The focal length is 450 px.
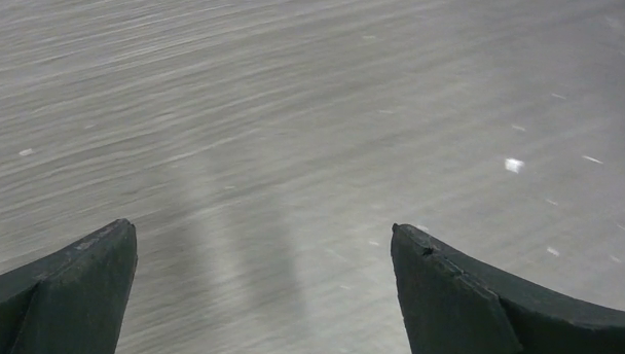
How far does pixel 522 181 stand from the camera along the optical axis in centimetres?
31.4

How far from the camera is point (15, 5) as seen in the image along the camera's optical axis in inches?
9.60

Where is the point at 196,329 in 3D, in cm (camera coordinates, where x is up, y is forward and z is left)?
(-8.5, 24.1, 6.4)

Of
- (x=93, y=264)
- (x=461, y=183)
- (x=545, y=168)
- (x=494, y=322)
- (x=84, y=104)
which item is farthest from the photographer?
(x=545, y=168)

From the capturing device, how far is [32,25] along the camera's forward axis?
0.245m

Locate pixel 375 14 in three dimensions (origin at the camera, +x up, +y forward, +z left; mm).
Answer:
(110, 308, -42)

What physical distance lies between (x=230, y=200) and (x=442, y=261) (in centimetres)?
16.9

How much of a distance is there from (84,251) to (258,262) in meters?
0.156

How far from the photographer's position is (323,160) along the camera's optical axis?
0.913 ft

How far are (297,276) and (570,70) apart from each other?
0.830 feet

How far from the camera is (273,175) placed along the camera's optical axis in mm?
268

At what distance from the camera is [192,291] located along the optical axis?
243 mm

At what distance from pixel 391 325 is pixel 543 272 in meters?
0.113

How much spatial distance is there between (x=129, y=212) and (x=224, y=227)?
5.5 cm

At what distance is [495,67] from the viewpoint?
12.82 inches

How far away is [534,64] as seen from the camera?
33.5 cm

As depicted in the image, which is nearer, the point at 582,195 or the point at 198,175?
the point at 198,175

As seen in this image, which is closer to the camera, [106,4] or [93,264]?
[93,264]

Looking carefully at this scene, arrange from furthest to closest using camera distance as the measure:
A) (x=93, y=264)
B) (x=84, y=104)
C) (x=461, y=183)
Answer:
(x=461, y=183)
(x=84, y=104)
(x=93, y=264)

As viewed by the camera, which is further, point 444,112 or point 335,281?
point 444,112

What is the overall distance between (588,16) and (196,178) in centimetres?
32.0

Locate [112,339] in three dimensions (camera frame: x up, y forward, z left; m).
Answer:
(-0.046, 0.122, 0.057)

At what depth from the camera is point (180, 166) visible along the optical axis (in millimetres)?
254
